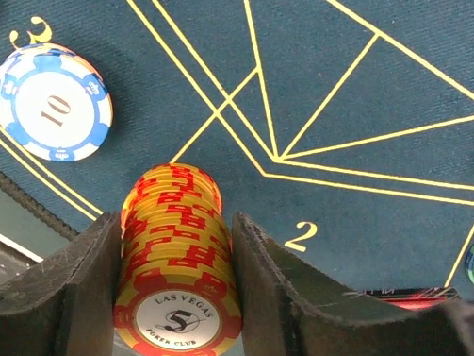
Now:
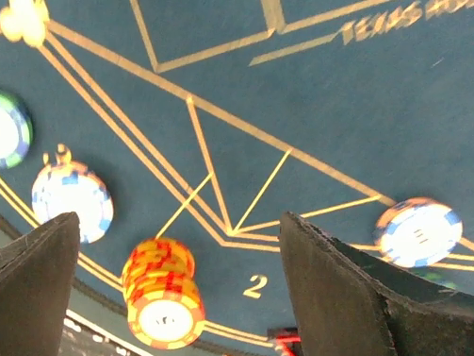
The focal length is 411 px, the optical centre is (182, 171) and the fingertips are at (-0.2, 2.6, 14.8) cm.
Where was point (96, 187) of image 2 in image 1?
[89, 80]
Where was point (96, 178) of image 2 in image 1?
[89, 67]
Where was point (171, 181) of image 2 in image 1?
[198, 77]
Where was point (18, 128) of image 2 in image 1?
out of view
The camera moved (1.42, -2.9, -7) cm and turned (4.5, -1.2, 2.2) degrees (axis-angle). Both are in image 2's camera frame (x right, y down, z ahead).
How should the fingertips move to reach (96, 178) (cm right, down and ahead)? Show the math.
Same point in image 1: (89, 67)
Lens distortion: small
Without the rotation = (89, 67) rotated by (-4.5, 1.2, -2.2) degrees = (96, 105)
Shift in y = 105 − 178 = -73 px
Pixels from centre = 105 − 171 = -66 px
Depth = (focal length × move down − pixels from centre × move ahead) ÷ shift = (411 × (-2.9) − (-66) × (-7)) ÷ (-73) = (-1191.9 − 462) ÷ (-73) = -1653.9 ÷ (-73) = 22.7 cm
Right of the camera = (x − centre x) × depth ÷ focal length = (96 − 182) × 22.7 ÷ 411 = -4.7 cm
Down from the camera = (y − centre y) × depth ÷ focal length = (178 − 171) × 22.7 ÷ 411 = 0.4 cm
Offset = (right, down, depth) − fingertips = (-4.7, 0.4, 22.7) − (-0.2, 2.6, 14.8) = (-4.5, -2.2, 7.9) cm
Between the fingers? no
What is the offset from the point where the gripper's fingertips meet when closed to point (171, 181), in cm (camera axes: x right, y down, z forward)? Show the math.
Same point in image 1: (198, 77)
Lens distortion: small
Without the rotation = (198, 77) rotated by (-4.5, 1.2, -2.2) degrees = (203, 110)
Shift in y = 110 − 181 = -71 px
Pixels from centre = 110 − 171 = -61 px
Depth = (focal length × move down − pixels from centre × move ahead) ÷ shift = (411 × (-2.9) − (-61) × (-7)) ÷ (-71) = (-1191.9 − 427) ÷ (-71) = -1618.9 ÷ (-71) = 22.8 cm
Right of the camera = (x − centre x) × depth ÷ focal length = (171 − 182) × 22.8 ÷ 411 = -0.6 cm
Down from the camera = (y − centre y) × depth ÷ focal length = (181 − 171) × 22.8 ÷ 411 = 0.6 cm
Offset = (right, down, depth) − fingertips = (-0.6, 0.6, 22.8) − (-0.2, 2.6, 14.8) = (-0.4, -2.0, 8.0) cm
Between the fingers? no
